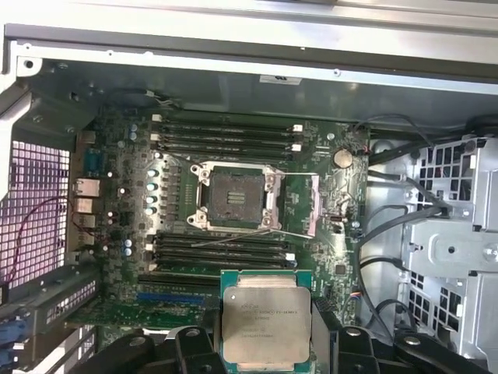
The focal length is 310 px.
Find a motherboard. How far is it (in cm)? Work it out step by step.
Position in the image: (206, 194)
Edge pixels: (93, 215), (361, 231)
Apparent size = √((361 - 93)² + (231 - 215)²) = 268 px
Real size ≈ 29.2 cm
Depth = focal length · real size / apparent size = 310 · 29.2 / 268 = 33.8 cm
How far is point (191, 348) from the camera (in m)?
0.10
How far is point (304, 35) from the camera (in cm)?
35.9
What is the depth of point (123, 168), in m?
0.34
